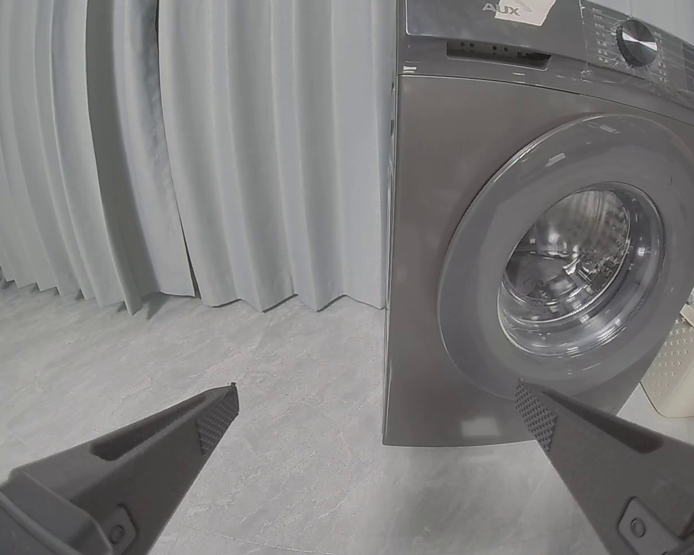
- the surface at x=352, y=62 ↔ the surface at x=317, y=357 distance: 88 cm
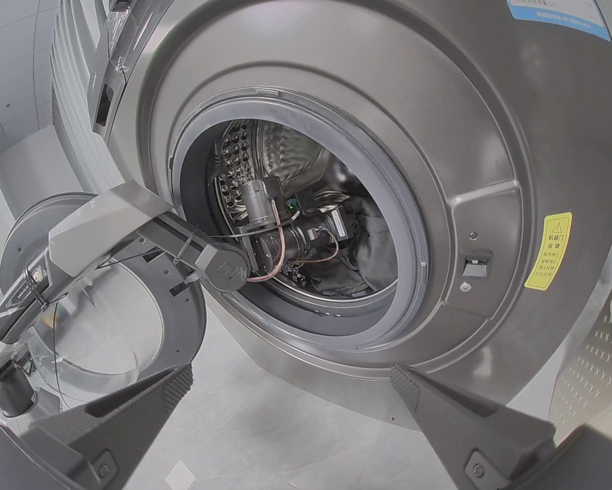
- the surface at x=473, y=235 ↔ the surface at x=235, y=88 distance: 19 cm
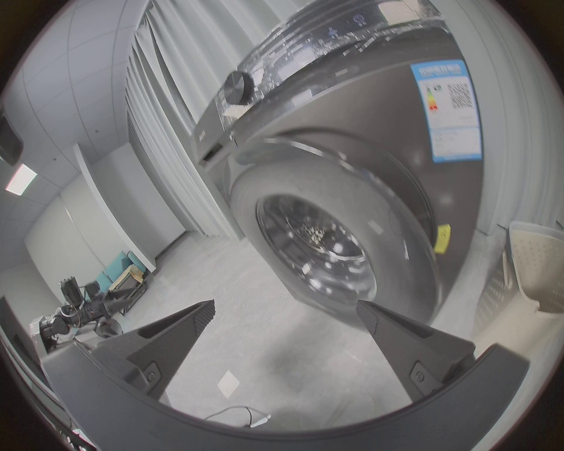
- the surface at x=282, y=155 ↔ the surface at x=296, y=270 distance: 38 cm
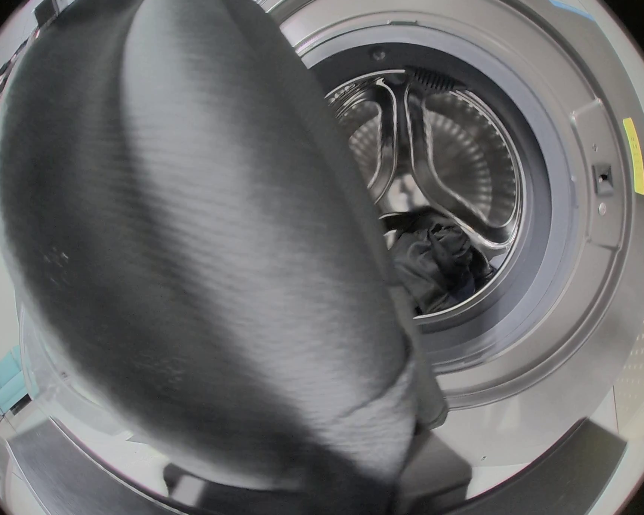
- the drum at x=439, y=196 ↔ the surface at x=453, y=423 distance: 38 cm
